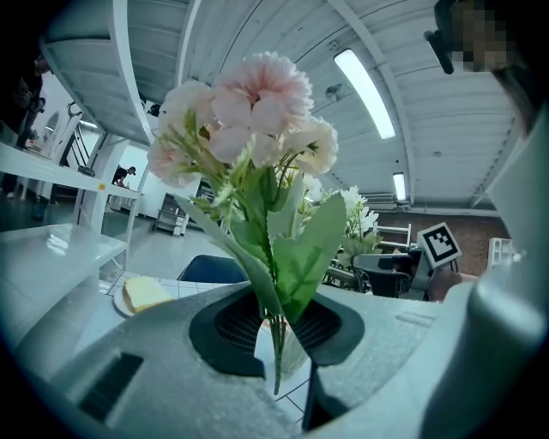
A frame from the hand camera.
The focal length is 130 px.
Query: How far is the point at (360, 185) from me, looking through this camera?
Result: 3.34 meters
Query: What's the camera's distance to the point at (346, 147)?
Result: 2.16 meters
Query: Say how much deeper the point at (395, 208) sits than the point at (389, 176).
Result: 0.84 meters
